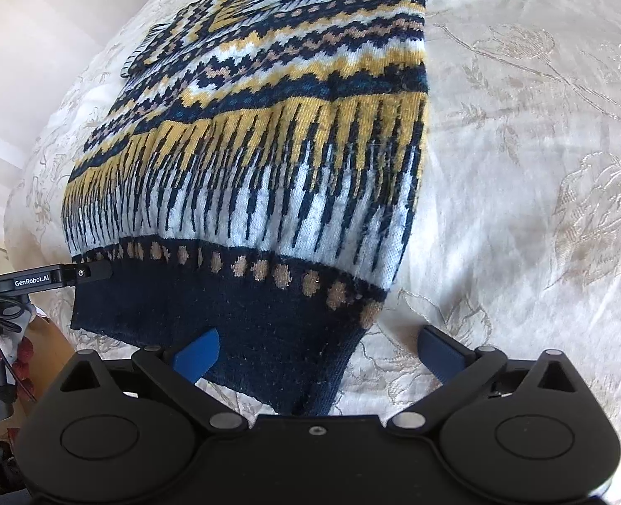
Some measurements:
**Question:** Looking at this photo, what's the depth of pixel (x=194, y=469)? Answer in cm.
**Answer:** Approximately 4.1 centimeters.

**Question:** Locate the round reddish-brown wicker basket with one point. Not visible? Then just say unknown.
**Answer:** unknown

**Question:** Between the sweater @ (x=273, y=152) and pixel (x=148, y=356), which is further from where the shot was taken? Not visible? Then just say unknown.
**Answer:** The sweater @ (x=273, y=152), it's more distant.

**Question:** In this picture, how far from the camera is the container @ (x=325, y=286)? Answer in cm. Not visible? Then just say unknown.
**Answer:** unknown

**Question:** I need the depth offset of pixel (x=356, y=404) relative to pixel (x=219, y=451), please. Answer in cm.
**Answer:** Depth difference is 8.4 centimeters.

